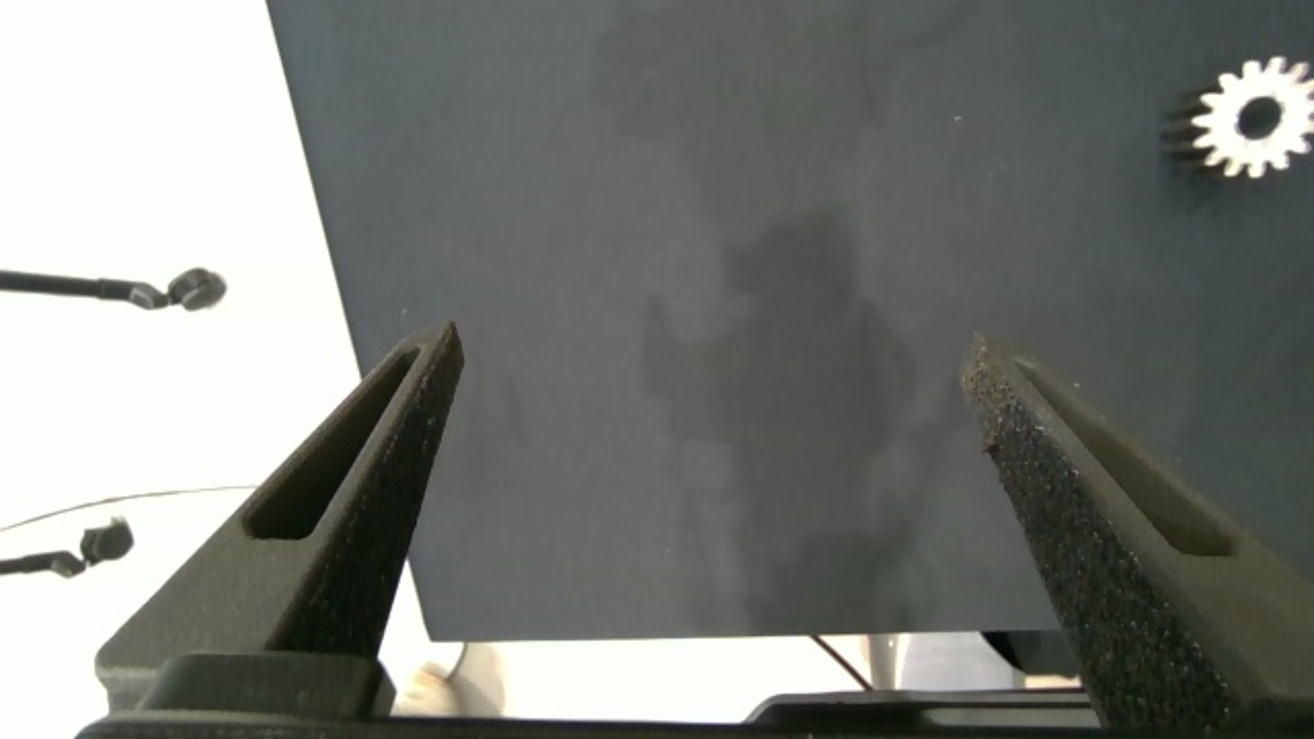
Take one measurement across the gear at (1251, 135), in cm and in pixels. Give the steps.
Real span ≈ 4.3 cm
Edge pixels: (1251, 60), (1251, 177)
Span in pixels = 177 - 60 = 117 px
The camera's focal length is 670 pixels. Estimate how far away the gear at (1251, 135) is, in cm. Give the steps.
Distance from the camera = focal length · real span / span in pixels = 670 · 4.3 / 117 = 24.6 cm
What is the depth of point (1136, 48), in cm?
27.2
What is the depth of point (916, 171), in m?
0.30
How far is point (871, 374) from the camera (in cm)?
32.5
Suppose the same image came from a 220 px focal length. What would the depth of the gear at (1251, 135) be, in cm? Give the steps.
Distance from the camera = focal length · real span / span in pixels = 220 · 4.3 / 117 = 8.1 cm
